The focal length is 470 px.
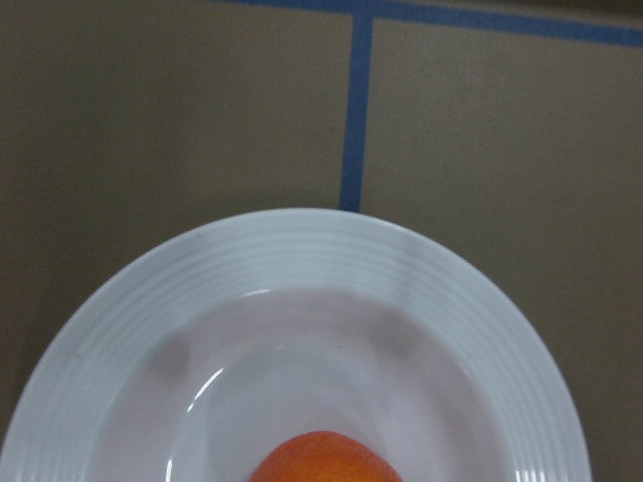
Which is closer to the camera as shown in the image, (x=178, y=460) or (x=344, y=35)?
(x=178, y=460)

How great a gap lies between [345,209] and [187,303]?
85 mm

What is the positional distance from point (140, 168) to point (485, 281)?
0.16 metres

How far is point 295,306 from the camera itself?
0.19 meters

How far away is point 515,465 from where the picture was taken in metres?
0.18

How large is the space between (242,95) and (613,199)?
19.0 cm

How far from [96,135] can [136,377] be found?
0.12 meters

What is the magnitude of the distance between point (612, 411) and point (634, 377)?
20 mm

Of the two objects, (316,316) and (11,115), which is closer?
(316,316)

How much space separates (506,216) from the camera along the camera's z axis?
0.743 feet

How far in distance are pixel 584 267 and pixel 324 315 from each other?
130mm

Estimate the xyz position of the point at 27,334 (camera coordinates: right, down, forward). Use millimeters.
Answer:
(-130, 40, 205)

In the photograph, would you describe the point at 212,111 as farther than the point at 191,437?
Yes

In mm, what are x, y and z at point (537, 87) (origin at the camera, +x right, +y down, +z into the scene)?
(109, -79, 237)

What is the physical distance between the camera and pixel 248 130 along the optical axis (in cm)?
22.5

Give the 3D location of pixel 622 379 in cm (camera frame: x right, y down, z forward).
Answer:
(14.1, 6.4, 21.8)

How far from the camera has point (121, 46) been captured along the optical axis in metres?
0.23

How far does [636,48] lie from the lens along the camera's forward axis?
0.801 feet

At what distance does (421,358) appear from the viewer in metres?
0.20

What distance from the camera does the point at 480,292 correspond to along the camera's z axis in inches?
7.38

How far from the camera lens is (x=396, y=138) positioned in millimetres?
229
